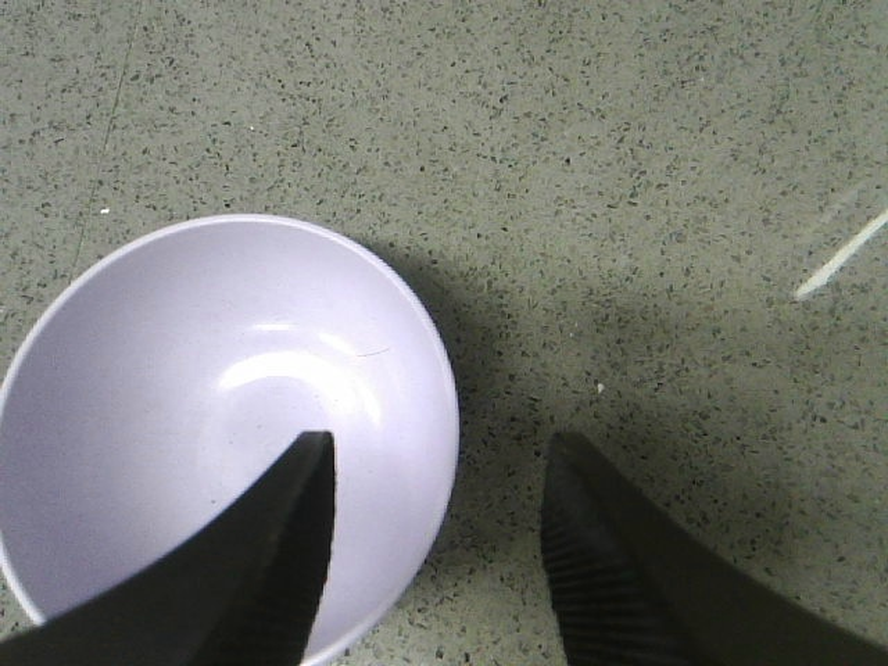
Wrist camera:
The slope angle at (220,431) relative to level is 9 degrees.
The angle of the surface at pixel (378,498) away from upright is 40 degrees.
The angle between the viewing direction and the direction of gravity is 17 degrees.
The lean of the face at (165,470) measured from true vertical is 56 degrees.
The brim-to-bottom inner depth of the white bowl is 1.9 inches.
